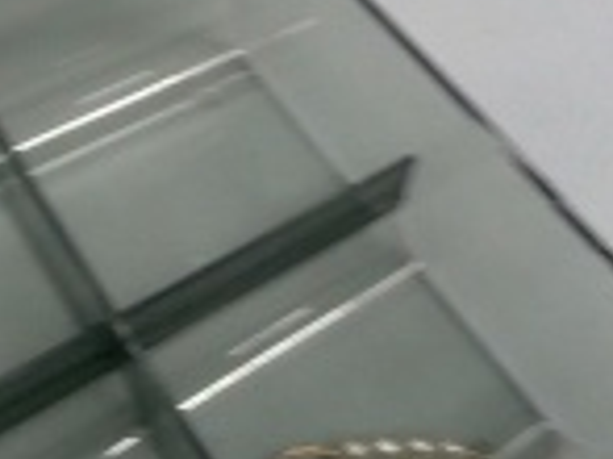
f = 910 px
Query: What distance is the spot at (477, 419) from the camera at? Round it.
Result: Around 17cm.
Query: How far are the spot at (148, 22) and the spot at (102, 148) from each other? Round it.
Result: Around 4cm.
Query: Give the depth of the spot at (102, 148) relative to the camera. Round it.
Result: Around 18cm.
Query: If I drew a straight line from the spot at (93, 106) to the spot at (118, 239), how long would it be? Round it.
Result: Around 3cm.
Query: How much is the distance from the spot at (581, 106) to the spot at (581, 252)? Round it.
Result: Around 4cm.
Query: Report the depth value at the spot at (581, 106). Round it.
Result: Around 21cm.
